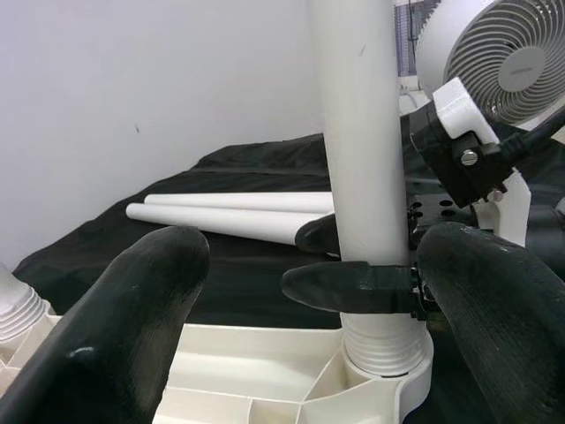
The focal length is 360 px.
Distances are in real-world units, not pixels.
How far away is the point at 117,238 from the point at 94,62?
246 millimetres

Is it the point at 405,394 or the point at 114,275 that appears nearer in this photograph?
the point at 114,275

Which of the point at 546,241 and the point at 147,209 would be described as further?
the point at 147,209

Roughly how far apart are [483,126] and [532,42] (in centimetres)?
56.3

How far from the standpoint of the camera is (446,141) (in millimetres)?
141

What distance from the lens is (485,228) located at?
0.540 feet

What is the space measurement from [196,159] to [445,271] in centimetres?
59.4

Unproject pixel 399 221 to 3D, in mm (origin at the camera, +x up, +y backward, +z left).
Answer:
(-5, -173, -54)

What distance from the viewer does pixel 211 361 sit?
262 mm

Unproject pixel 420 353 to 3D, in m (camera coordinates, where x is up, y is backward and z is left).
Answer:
(-0.078, -0.194, -0.073)

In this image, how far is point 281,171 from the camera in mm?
539

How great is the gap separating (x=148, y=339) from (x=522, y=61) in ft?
2.266

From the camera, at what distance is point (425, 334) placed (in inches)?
7.78

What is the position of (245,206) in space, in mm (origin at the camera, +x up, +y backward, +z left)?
(5, -399, 46)

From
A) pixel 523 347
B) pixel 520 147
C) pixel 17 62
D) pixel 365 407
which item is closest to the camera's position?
pixel 523 347

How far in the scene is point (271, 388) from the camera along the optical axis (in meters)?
0.233

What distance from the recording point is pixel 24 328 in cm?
28.0

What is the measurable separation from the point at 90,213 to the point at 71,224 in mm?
28

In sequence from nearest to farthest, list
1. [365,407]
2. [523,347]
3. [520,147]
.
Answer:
[523,347], [520,147], [365,407]

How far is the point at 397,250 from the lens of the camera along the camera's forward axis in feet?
0.577

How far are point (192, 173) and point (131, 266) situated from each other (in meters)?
0.548

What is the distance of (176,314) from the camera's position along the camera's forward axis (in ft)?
0.252

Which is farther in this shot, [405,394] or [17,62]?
[17,62]
